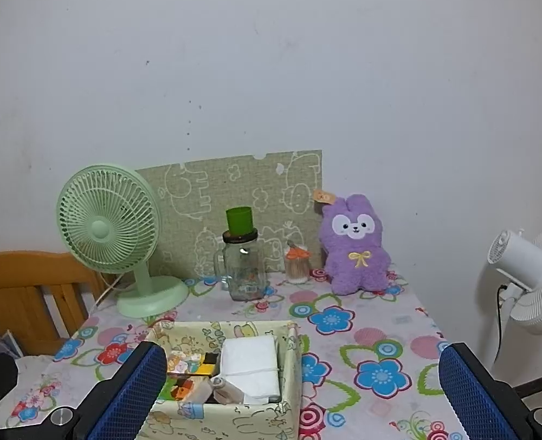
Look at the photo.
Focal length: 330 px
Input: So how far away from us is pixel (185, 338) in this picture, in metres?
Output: ~0.429 m.
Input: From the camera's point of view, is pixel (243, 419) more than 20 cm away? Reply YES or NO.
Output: YES.
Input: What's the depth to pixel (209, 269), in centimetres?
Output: ~81.6 cm.
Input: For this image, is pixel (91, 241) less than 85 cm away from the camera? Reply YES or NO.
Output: YES.
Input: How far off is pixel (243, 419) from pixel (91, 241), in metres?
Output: ~0.442 m.
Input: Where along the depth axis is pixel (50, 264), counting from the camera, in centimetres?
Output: ~78.6 cm.
